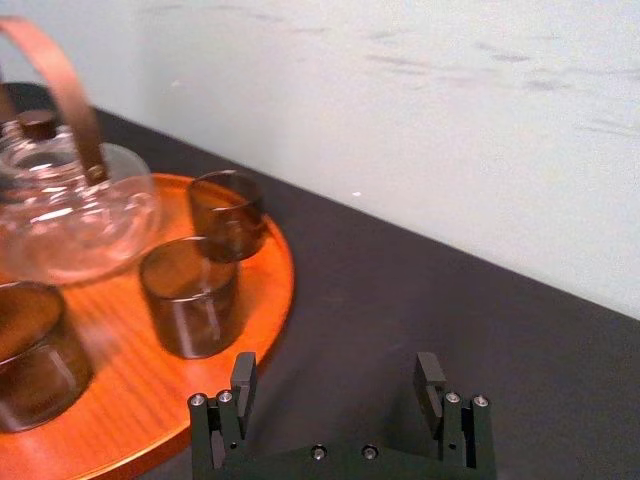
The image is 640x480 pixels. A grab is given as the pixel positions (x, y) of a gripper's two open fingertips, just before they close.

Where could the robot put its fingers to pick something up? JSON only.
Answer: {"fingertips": [[127, 307], [254, 284]]}

